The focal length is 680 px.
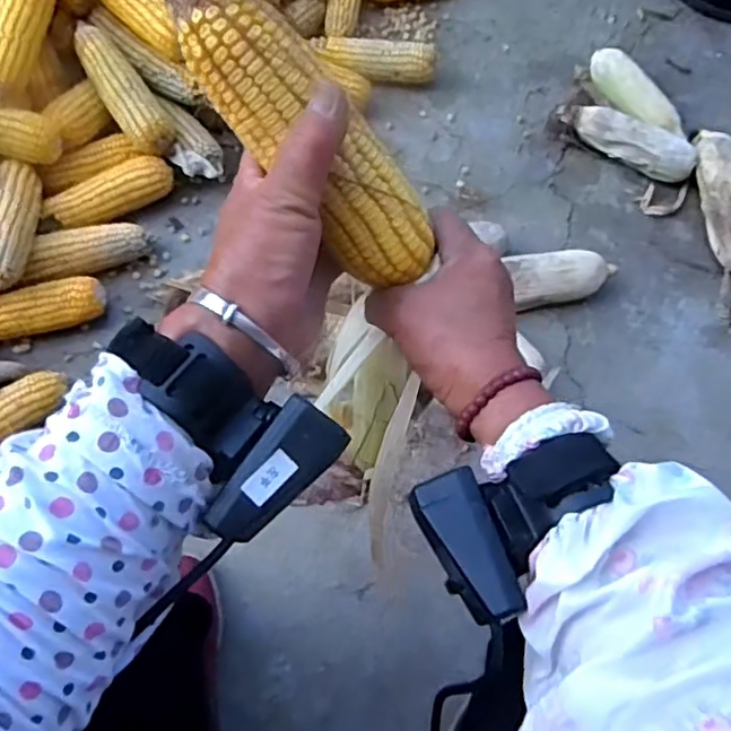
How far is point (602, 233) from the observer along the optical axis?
869mm

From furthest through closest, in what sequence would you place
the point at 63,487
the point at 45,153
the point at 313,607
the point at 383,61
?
the point at 383,61 > the point at 45,153 > the point at 313,607 > the point at 63,487

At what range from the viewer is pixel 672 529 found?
11.00 inches

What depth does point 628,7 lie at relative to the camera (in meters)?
1.033

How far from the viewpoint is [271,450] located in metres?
0.300

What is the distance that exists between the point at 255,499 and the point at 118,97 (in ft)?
2.274

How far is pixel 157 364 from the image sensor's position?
0.939 ft

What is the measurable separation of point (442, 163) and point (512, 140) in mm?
104

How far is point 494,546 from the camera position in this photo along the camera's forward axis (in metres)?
0.312

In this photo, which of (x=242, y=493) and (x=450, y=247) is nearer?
(x=242, y=493)

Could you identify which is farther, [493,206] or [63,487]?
[493,206]

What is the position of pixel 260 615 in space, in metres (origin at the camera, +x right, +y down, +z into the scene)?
(-0.105, 0.251, 0.685)

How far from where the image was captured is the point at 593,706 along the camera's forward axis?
26.4 cm

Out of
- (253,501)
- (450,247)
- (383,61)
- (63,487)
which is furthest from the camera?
(383,61)

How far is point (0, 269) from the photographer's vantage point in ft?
2.371

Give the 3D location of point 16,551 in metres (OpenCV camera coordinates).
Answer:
(-0.126, 0.067, 0.245)

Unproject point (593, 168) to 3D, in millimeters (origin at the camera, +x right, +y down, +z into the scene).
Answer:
(308, -265, 921)

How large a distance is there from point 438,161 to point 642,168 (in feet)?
0.873

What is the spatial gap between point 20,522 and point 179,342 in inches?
3.60

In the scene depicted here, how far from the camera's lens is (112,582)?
264 mm

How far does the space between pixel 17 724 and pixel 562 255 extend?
70.3 centimetres

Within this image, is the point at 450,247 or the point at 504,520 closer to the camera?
the point at 504,520

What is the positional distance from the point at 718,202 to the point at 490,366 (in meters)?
0.660
